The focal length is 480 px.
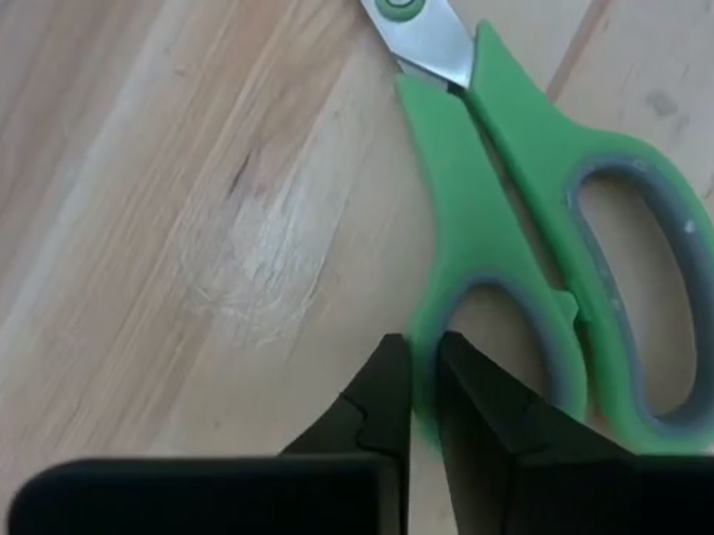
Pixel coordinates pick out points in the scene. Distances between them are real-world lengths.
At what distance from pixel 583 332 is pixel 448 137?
0.140 feet

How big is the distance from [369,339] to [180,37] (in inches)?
2.46

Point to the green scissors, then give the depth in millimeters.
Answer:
[573, 283], 84 millimeters

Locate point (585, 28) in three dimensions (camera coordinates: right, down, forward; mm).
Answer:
(37, -39, 77)

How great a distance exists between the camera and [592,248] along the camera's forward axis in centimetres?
8.2

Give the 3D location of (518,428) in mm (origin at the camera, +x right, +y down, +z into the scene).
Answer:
(22, 22, 63)

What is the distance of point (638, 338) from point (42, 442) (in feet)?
0.382

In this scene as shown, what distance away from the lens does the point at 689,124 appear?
7.9 centimetres

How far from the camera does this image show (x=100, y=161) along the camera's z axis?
8.9cm

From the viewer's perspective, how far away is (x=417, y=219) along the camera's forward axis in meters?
0.083

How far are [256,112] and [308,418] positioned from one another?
57 mm

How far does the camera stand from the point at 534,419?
0.065 m

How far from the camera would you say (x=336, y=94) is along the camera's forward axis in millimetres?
84

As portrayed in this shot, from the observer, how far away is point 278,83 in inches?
3.33

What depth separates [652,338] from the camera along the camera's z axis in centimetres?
8.6
